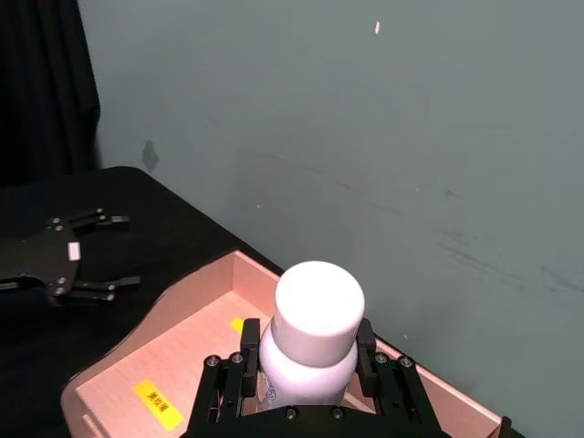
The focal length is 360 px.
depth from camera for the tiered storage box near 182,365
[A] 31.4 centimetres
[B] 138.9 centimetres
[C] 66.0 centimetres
A
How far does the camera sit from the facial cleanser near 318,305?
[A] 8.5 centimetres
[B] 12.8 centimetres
B
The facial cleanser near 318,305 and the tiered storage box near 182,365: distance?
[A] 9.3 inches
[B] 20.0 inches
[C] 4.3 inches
A
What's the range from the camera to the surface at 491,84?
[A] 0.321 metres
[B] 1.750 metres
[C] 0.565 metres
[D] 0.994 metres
A
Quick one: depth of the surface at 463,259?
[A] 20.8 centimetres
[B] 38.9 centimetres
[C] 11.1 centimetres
B
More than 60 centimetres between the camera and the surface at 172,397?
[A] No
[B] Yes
A
